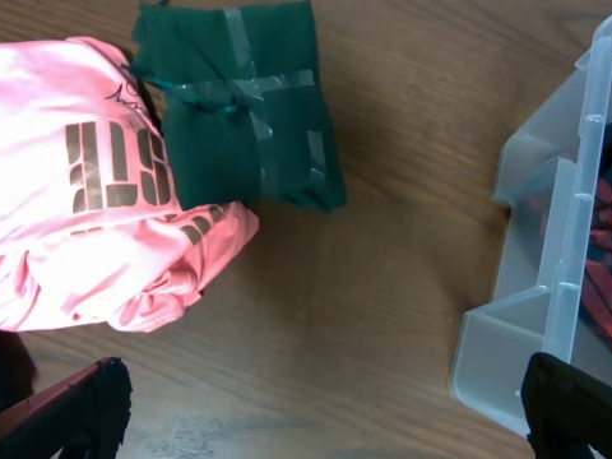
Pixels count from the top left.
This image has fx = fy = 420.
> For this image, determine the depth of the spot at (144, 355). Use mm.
292
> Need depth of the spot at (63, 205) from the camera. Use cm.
26.9
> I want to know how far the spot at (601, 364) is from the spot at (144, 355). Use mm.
356
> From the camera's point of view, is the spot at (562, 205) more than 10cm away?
Yep
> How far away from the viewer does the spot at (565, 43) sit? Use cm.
41.0
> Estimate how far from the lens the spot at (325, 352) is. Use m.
0.308
